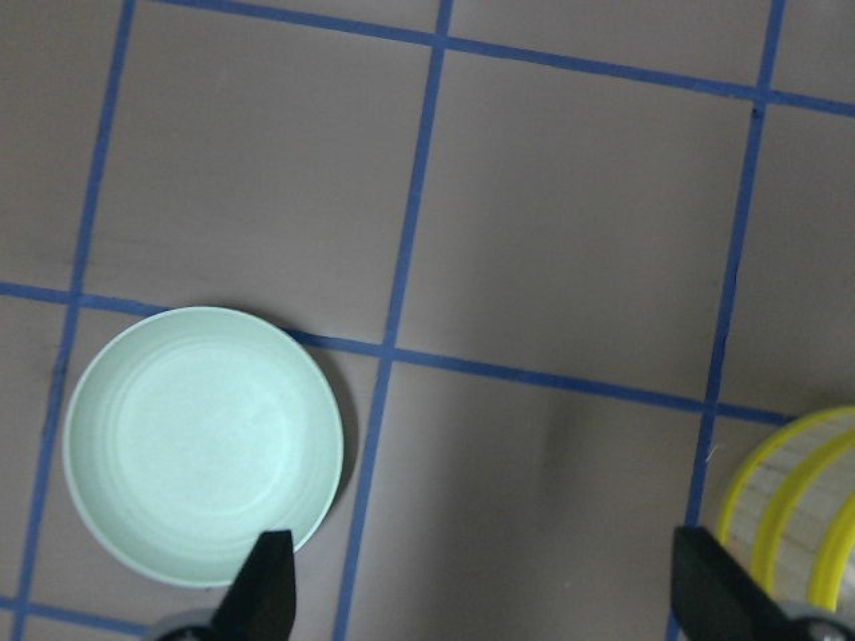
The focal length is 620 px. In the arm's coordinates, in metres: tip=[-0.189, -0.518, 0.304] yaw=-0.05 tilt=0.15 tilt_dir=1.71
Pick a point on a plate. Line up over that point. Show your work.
Plate: at (203, 444)
Spot straight below the gripper: (459, 413)
Error right in the image ≈ -0.194 m
Error up in the image ≈ -0.021 m
Image right, in the arm's axes = (cos(yaw), sin(yaw)) = (cos(-0.05), sin(-0.05)) = (0.999, -0.050)
Image up, in the arm's axes = (-sin(yaw), cos(yaw)) = (0.050, 0.999)
Move = error right × image right + error up × image up = -0.194 × (0.999, -0.050) + (-0.021) × (0.050, 0.999) = (-0.195, -0.011) m
Target = tip + move = (-0.189, -0.518) + (-0.195, -0.011) = (-0.384, -0.529) m
Length of the move = √((-0.195)² + (-0.011)²) = 0.195 m
Lined up before the move (within 0.02 m)? 0.195 ≥ 0.02, so no
